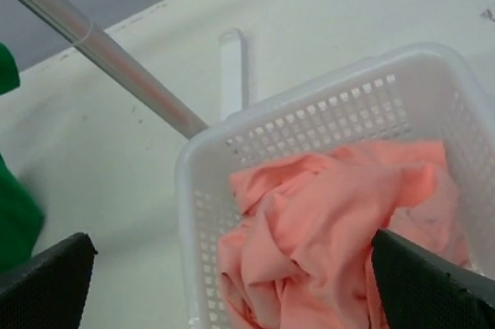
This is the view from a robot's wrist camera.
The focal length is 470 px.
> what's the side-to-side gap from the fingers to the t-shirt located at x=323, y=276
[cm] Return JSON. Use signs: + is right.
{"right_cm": 6.1}
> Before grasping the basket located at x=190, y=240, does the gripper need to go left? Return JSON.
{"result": true}
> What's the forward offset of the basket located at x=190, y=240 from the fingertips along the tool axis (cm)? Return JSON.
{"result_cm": 13.7}
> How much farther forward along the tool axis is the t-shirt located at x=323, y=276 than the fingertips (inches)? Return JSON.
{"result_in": 2.9}
